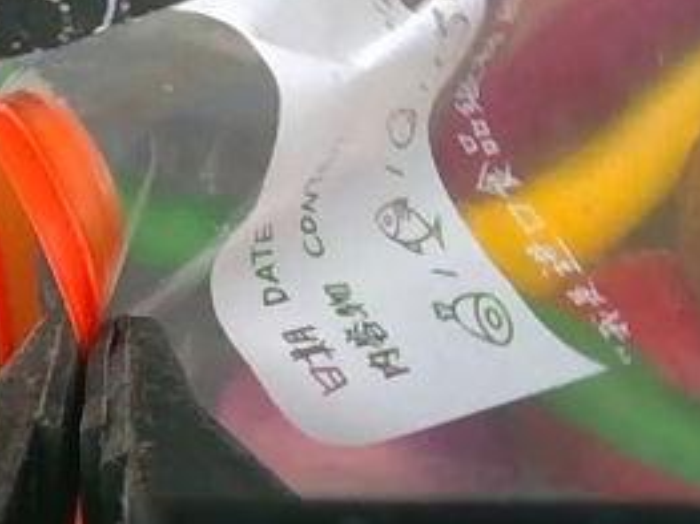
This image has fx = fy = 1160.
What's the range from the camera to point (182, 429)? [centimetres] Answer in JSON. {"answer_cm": 10.3}
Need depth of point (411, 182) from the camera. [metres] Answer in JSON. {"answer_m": 0.190}
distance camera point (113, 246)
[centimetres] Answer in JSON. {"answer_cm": 13.9}
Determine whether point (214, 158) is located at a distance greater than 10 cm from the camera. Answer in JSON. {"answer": true}
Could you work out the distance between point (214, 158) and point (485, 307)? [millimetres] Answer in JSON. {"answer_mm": 50}
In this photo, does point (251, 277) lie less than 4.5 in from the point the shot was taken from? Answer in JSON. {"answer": false}
